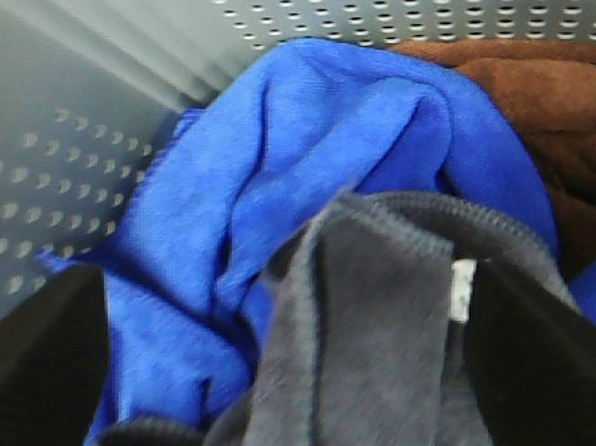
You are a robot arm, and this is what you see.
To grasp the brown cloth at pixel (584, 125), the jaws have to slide right.
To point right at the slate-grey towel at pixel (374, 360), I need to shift 0.020m to the right and 0.027m down.
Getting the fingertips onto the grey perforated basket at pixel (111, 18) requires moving 0.053m to the left, 0.033m up and 0.109m forward.
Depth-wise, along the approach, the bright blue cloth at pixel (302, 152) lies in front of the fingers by 0.107m.
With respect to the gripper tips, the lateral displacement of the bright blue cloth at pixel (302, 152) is 0.008m to the right.
